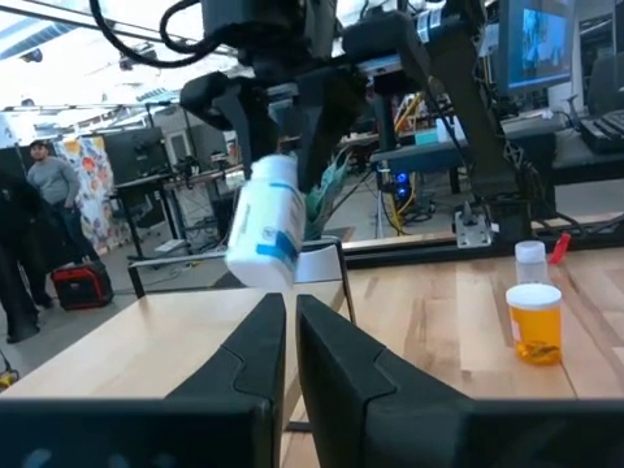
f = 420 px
Question: Should a gripper that must stay clear of the white cap at (536, 297) avoid moving right from the white bottle at (269, 215), as seen by the camera?
Answer: yes

Question: Approaching the white bottle at (269, 215) to sweep it apart from the white cap at (536, 297): come at it from the right or left, in camera terms?
Answer: right

Question: If you slide a card upward over the picture from the bottom, which of the white bottle at (269, 215) or the white cap at (536, 297) disappears sooner?
Answer: the white cap

